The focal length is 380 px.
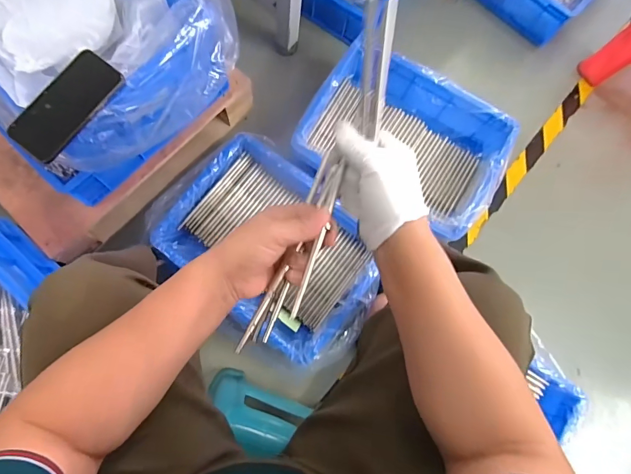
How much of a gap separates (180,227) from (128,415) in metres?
0.525

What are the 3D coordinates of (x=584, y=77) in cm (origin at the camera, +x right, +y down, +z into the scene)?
(69.9, -41.5, 110.3)

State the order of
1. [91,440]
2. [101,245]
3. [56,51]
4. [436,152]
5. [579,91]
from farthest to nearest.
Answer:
[579,91]
[436,152]
[101,245]
[56,51]
[91,440]

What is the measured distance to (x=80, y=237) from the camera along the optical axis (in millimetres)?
727

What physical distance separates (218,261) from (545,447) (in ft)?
0.987

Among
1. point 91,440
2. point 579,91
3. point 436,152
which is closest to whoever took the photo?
point 91,440

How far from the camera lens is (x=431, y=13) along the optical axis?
1.074 m

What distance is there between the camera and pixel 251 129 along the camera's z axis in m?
0.952

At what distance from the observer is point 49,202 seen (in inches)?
27.89

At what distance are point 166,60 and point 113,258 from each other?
11.56 inches

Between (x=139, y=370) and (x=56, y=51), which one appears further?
(x=56, y=51)

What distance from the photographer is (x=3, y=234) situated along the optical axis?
645 millimetres

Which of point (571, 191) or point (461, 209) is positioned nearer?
point (461, 209)

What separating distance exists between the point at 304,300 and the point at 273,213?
491 millimetres

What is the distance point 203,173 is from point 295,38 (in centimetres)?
42.6

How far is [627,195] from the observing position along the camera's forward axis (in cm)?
108.1

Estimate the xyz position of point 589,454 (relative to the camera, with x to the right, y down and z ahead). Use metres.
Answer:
(0.613, 0.493, 0.906)

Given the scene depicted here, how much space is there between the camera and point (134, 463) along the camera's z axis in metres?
0.338

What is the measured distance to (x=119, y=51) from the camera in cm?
55.1

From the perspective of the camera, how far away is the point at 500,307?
41.8cm

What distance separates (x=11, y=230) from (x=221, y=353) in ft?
1.625

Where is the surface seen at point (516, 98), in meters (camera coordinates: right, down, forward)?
(0.495, -0.344, 1.031)

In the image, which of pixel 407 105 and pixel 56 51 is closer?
pixel 56 51
